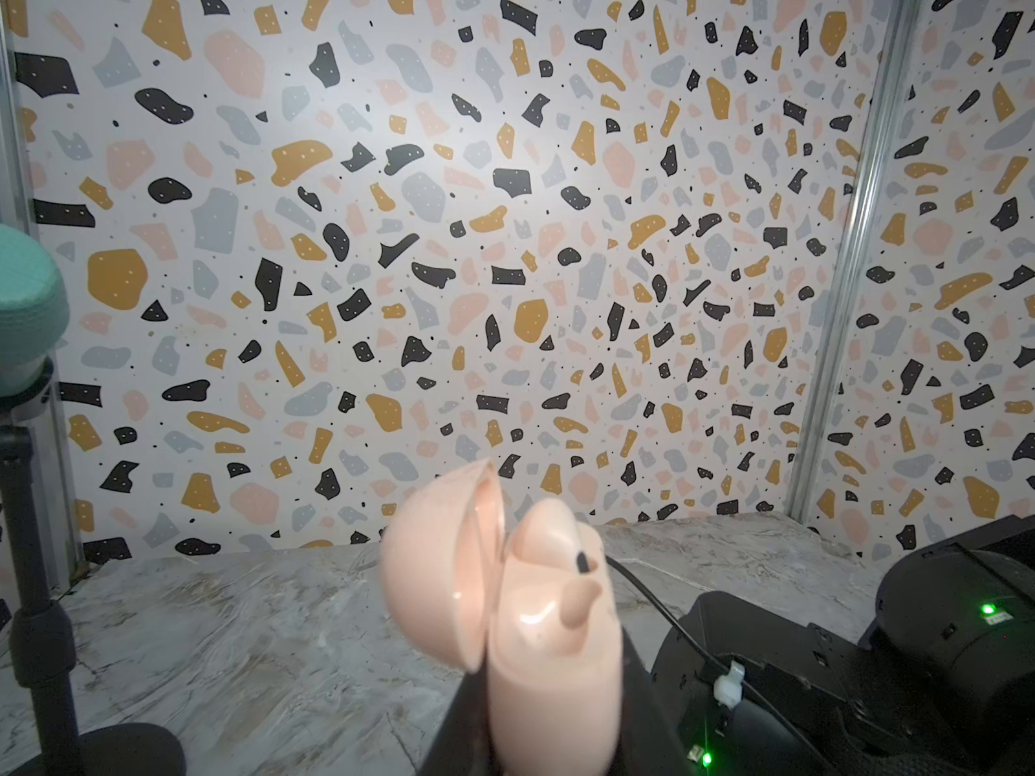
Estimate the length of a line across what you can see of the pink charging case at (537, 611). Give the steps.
Actual span ≈ 3.0 cm
Edges: (460, 669), (604, 562)
Apparent span = √((604 - 460)² + (669 - 562)²) = 179 px
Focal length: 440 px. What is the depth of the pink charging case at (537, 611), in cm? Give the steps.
Depth = focal length · actual span / apparent span = 440 · 3.0 / 179 = 7.4 cm
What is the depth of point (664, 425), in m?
0.81
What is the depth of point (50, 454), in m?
0.50
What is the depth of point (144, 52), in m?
0.46
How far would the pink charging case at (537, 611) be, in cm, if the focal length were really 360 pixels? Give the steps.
Depth = focal length · actual span / apparent span = 360 · 3.0 / 179 = 6.0 cm
